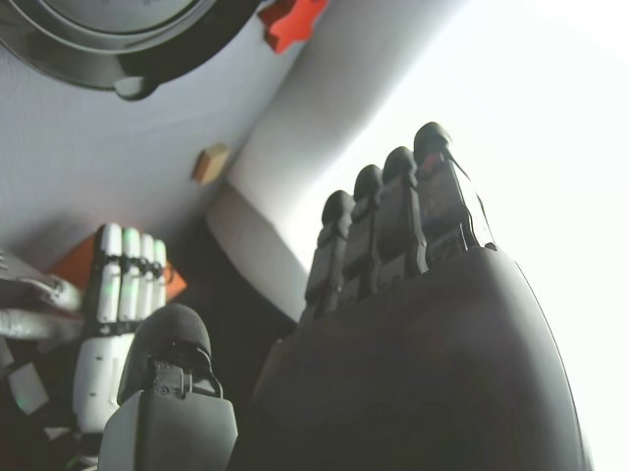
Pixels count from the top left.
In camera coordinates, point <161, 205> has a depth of 42 centimeters.
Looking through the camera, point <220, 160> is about 41 centimeters away.
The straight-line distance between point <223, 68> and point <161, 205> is 22 centimeters.
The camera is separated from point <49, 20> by 15 centimeters.
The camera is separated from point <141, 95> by 21 centimeters.
